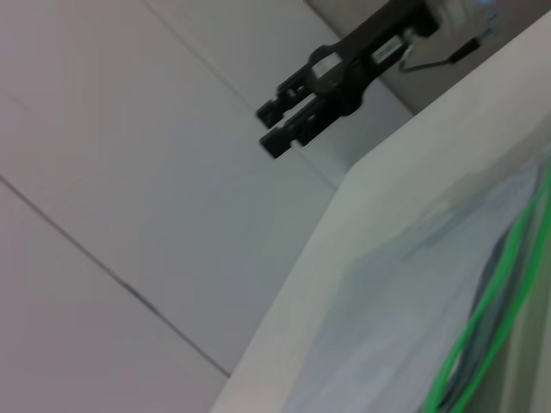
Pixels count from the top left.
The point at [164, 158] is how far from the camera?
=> From where the picture was taken, the point at [164, 158] is about 73.4cm away.
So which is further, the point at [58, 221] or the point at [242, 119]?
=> Measured from the camera, the farther of the point at [58, 221] and the point at [242, 119] is the point at [242, 119].
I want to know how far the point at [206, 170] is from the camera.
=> The depth of the point at [206, 170] is 75.8cm.
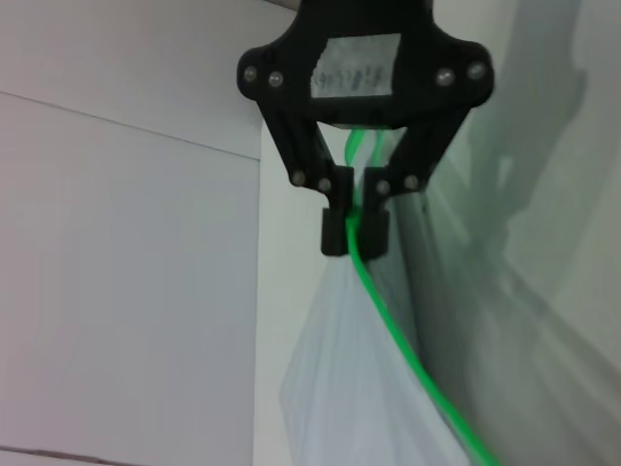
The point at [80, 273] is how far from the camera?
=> From where the picture was taken, the point at [80, 273] is about 64.4cm away.
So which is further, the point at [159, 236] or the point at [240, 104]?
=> Measured from the camera, the farther of the point at [159, 236] and the point at [240, 104] is the point at [240, 104].
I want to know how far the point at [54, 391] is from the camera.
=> The depth of the point at [54, 391] is 57.3cm.
